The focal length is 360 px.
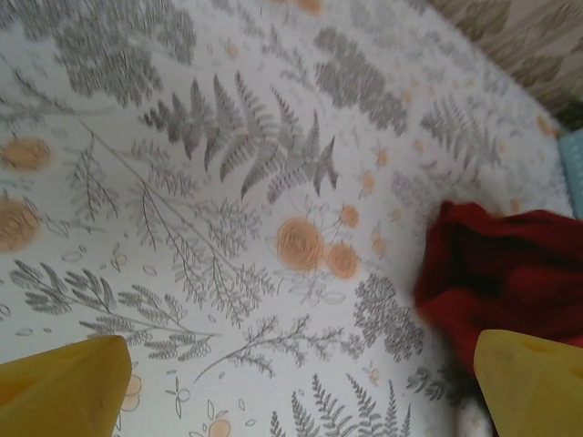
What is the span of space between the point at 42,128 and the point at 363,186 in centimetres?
23.5

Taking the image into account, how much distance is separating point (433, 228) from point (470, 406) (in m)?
0.158

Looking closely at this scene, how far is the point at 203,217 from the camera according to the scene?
230 mm

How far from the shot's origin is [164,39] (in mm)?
246

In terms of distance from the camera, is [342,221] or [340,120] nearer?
[342,221]

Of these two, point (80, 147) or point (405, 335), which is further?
point (405, 335)

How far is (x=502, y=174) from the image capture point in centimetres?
45.7

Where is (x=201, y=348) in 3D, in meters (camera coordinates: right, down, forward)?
(-0.055, 0.076, 0.209)

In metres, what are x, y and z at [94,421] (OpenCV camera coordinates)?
(-0.045, 0.046, 0.079)

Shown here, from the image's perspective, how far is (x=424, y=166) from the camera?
1.215 feet

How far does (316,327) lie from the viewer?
0.254m

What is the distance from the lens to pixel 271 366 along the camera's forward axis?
229 mm

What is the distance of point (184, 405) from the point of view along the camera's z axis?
0.197 m

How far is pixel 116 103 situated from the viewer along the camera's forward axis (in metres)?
0.217

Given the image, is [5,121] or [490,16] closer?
[5,121]

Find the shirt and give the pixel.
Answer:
(510,274)

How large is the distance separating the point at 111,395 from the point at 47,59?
8.03 inches

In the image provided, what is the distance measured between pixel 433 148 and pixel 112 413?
38.0 cm
